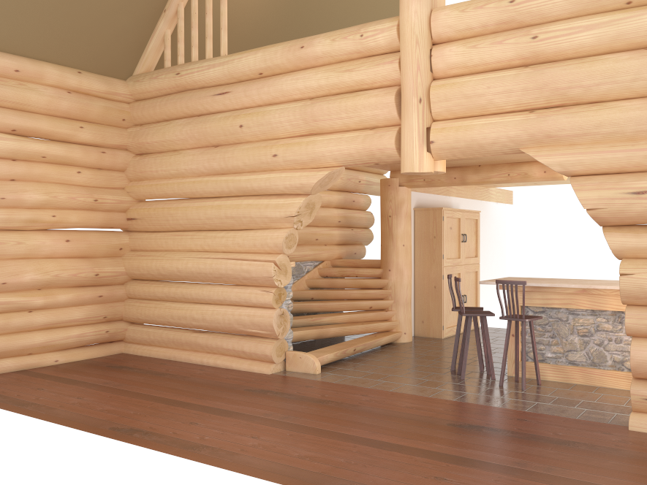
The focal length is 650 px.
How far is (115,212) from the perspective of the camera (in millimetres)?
10455

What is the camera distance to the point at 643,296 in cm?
613

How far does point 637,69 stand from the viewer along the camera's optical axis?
6.15m

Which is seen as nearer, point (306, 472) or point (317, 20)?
point (306, 472)

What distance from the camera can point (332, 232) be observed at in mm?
12037

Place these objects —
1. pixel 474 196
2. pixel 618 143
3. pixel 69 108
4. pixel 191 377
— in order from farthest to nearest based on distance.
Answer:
pixel 474 196 → pixel 69 108 → pixel 191 377 → pixel 618 143

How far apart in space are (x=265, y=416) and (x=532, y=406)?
2.90 metres

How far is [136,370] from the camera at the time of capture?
356 inches

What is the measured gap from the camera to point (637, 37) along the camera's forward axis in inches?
246

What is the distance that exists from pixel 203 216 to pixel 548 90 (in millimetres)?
5135

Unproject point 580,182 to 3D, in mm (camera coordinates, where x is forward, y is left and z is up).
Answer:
(6470, -2571, 604)

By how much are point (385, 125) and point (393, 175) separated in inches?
141

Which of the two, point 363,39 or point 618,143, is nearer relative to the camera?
point 618,143

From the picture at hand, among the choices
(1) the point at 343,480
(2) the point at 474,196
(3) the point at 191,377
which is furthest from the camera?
(2) the point at 474,196

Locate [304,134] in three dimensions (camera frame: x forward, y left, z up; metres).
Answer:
(8.61, 0.25, 1.43)

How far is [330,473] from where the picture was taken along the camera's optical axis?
5019 mm

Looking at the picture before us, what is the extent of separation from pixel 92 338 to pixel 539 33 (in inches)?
299

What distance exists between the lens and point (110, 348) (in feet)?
33.9

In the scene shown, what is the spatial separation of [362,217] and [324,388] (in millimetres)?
5555

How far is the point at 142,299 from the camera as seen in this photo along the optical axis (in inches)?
410

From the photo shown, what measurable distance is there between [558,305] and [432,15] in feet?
12.8

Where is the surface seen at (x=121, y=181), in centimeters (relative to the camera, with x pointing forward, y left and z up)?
(1047, 324, 98)

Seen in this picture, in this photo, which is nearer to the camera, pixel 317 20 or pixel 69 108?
pixel 69 108
